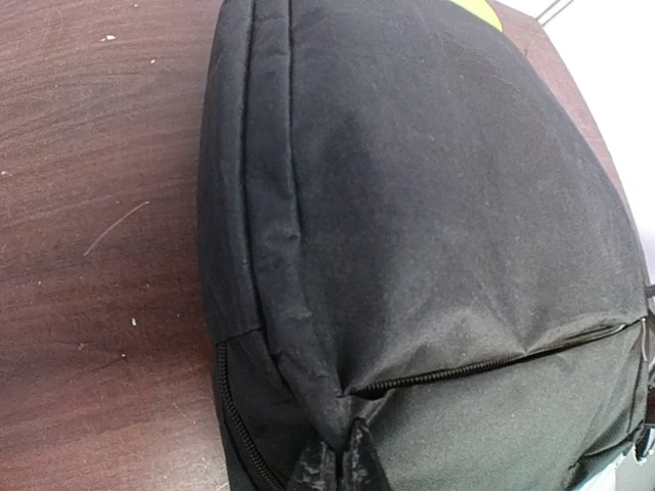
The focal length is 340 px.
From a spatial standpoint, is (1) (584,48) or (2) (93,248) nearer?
(2) (93,248)

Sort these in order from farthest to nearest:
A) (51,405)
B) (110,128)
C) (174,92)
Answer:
1. (174,92)
2. (110,128)
3. (51,405)

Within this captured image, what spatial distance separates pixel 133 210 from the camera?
19.4cm

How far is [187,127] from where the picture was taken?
21.8cm

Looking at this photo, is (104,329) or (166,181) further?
(166,181)

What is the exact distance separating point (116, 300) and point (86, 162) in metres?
0.10

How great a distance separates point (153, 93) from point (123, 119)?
30 millimetres

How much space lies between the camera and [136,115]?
8.10 inches

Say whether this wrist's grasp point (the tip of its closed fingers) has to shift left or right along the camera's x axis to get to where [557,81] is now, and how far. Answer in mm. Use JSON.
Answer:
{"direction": "right", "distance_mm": 382}

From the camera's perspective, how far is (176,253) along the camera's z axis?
0.653ft

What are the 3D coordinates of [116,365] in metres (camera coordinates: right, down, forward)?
(-0.132, 0.065, 0.171)

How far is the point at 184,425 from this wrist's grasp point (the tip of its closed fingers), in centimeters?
13.5

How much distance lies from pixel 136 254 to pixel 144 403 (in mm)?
92

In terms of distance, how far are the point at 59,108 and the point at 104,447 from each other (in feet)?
0.78

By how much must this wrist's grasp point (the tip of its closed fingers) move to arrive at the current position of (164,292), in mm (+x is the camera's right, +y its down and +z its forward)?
(-106, -31, 98)

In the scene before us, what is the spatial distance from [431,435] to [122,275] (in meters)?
0.19

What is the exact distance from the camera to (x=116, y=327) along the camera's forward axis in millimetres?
176

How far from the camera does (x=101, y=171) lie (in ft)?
0.62

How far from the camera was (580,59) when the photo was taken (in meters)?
0.52

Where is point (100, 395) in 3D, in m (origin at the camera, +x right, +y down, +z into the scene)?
(-0.142, 0.084, 0.163)

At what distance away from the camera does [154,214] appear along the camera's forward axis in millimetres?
198

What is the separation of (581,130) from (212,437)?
2.093ft

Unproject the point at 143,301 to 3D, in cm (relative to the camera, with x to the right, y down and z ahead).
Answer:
(-11.6, 2.7, 18.6)

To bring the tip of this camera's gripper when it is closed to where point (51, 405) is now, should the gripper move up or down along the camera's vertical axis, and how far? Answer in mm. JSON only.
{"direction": "down", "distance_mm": 39}

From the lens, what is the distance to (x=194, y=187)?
21.2 cm

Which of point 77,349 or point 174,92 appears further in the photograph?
point 174,92

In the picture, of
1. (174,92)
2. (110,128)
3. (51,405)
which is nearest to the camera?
(51,405)
